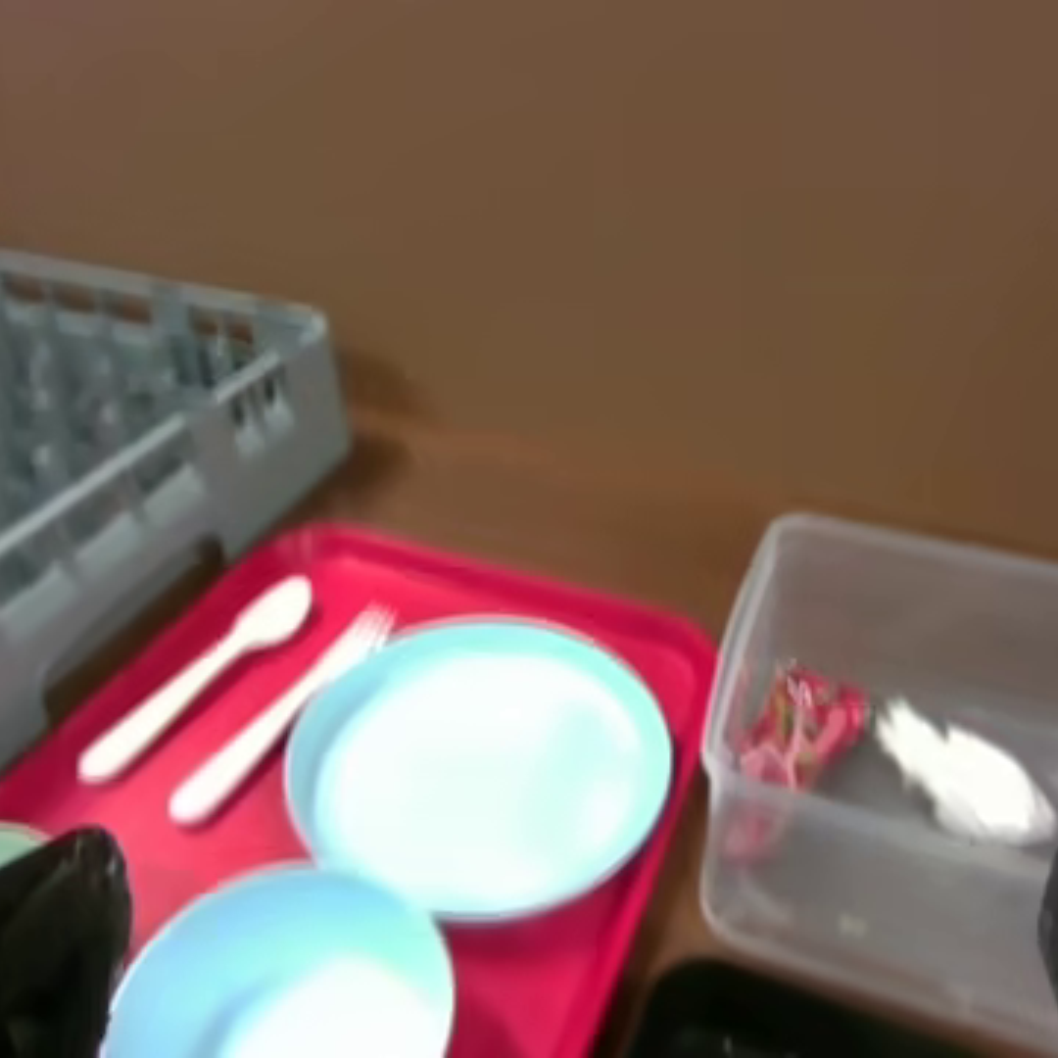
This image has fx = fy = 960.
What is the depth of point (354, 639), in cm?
53.7
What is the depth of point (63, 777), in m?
0.458
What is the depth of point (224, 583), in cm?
56.4
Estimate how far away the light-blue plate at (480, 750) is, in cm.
48.7
